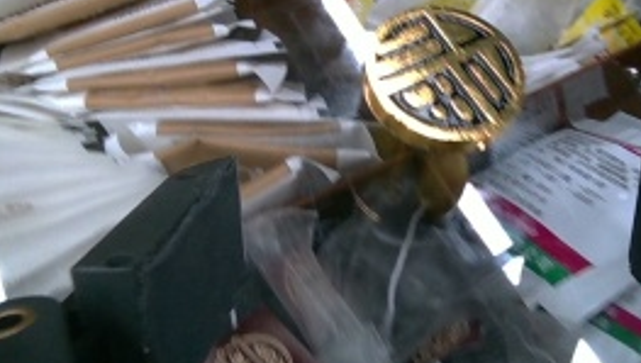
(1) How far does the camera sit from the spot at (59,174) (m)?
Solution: 0.13 m
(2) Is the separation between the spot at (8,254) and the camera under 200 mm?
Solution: Yes
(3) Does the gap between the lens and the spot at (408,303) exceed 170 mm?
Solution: No
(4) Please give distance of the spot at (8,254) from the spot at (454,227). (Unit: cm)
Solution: 9 cm
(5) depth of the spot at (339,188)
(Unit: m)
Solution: 0.13 m
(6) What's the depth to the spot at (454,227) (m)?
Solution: 0.12 m
